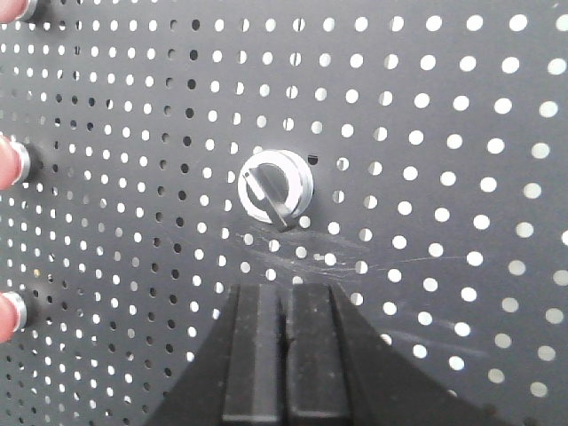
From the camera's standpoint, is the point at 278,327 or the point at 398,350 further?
the point at 398,350

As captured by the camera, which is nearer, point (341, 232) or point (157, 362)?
point (341, 232)

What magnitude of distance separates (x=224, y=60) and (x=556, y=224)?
0.176 metres

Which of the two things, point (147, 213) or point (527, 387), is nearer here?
point (527, 387)

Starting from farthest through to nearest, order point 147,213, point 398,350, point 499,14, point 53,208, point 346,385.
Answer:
point 53,208, point 147,213, point 398,350, point 499,14, point 346,385

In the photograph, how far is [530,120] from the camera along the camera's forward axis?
0.182 meters

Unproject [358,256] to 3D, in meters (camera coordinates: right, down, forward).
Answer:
(0.038, 0.028, 0.218)

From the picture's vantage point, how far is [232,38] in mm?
234

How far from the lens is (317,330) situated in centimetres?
9.3

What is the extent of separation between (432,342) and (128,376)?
204 millimetres

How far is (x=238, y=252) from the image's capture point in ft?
0.813

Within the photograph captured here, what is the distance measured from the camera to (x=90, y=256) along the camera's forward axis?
11.91 inches

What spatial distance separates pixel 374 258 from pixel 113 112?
0.184 m

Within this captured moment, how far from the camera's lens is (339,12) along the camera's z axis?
0.677 feet

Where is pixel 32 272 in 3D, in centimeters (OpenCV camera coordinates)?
(-18.7, 5.5, 33.2)

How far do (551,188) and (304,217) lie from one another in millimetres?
109

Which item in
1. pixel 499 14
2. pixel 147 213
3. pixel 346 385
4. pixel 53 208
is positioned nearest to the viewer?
pixel 346 385

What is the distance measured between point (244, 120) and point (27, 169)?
0.178 m

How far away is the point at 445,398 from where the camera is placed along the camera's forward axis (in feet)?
0.216

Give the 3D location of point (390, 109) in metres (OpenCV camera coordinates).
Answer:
(0.049, -0.041, 0.200)

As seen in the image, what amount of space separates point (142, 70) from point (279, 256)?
5.43 inches

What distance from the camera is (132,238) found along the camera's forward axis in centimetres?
28.3

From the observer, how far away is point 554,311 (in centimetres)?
18.4
